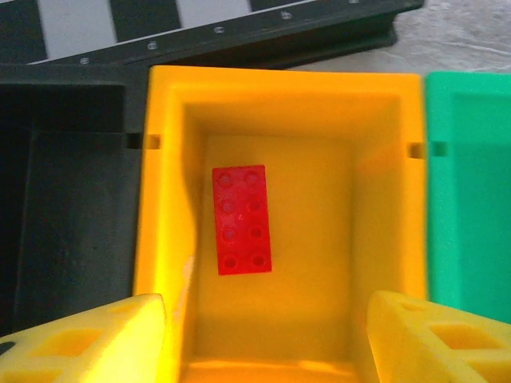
how long the red two-by-four brick in real life
Use millimeters. Just the number.
61

In the real world, how wide is the red two-by-four brick in millimeters? Just the number.
30

If I'm looking through this camera, how far away is the yellow plastic bin at column 375, row 199 in millimeters? Just the number.
164

Depth-wise, which is further back, the black plastic bin at column 64, row 199 or the red two-by-four brick?
black plastic bin

What's the as-the-crow-flies distance from the red two-by-four brick at column 241, row 220 to the black plastic bin at column 64, row 199 in millimeters? Just the number.
126

